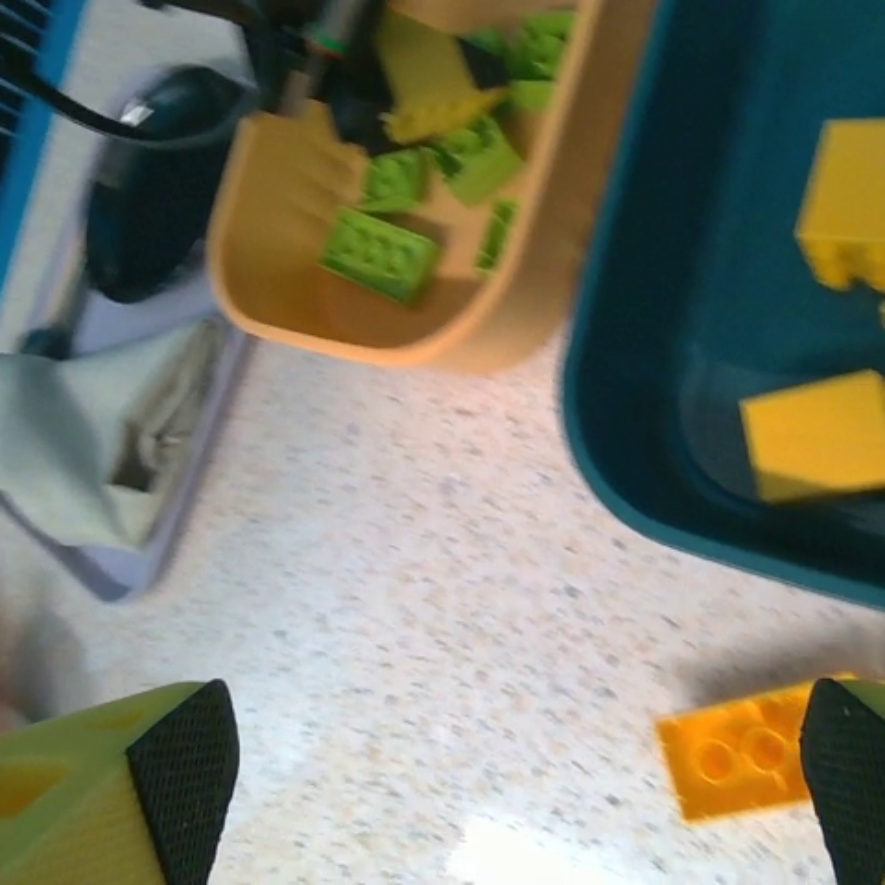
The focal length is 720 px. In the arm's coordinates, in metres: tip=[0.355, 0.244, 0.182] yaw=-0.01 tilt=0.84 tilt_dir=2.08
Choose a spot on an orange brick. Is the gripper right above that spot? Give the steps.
Orange brick: at (764, 747)
Going straight down, the gripper lands at: (771, 661)
Error right in the picture ~ -0.001 m
Error up in the picture ~ -0.024 m
Picture right, in the arm's axes = (cos(yaw), sin(yaw)) = (cos(-0.01), sin(-0.01)) = (1.000, -0.010)
Picture up, in the arm's axes = (-sin(yaw), cos(yaw)) = (0.010, 1.000)
Move = error right * picture right + error up * picture up = -0.001 * (1.000, -0.010) + (-0.024) * (0.010, 1.000) = (-0.001, -0.024) m
Target = tip + move = (0.355, 0.244) + (-0.001, -0.024) = (0.354, 0.220) m
Distance to move = sqrt((-0.001)**2 + (-0.024)**2) = 0.024 m
Lined up (within 0.02 m)? 0.024 >= 0.02, so no
